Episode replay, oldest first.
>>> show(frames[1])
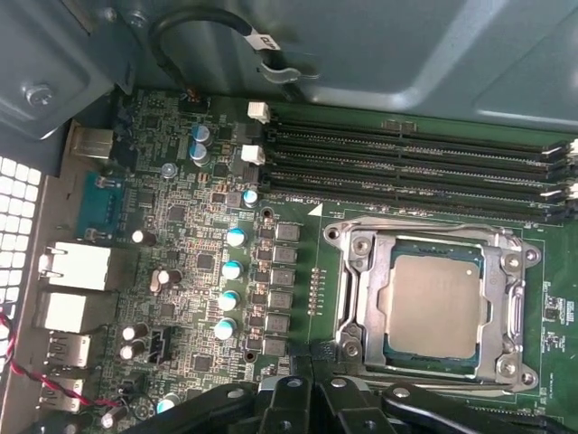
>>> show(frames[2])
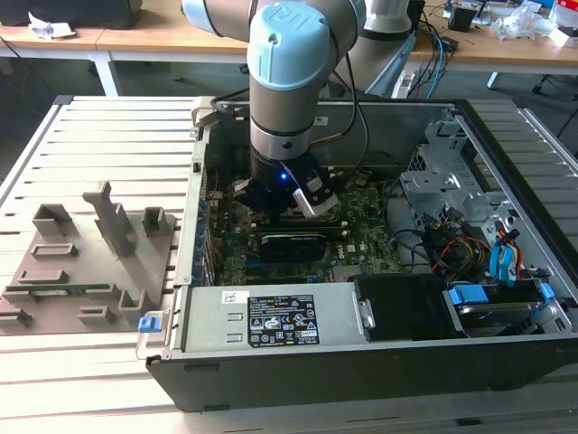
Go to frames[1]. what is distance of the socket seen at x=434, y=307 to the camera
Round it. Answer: 16 centimetres
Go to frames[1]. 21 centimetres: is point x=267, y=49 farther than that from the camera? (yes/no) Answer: no
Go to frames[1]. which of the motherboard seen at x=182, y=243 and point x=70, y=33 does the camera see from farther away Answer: the motherboard seen at x=182, y=243
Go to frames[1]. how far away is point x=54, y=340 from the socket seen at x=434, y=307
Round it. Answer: 16 centimetres
